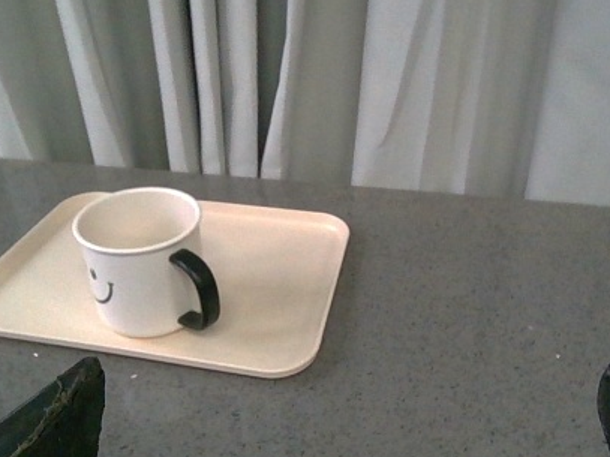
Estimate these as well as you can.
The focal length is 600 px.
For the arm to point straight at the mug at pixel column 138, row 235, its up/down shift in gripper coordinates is 17 cm down.
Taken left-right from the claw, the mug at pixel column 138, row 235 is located 15 cm to the left.
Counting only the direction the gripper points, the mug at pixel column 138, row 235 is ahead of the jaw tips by 35 cm.
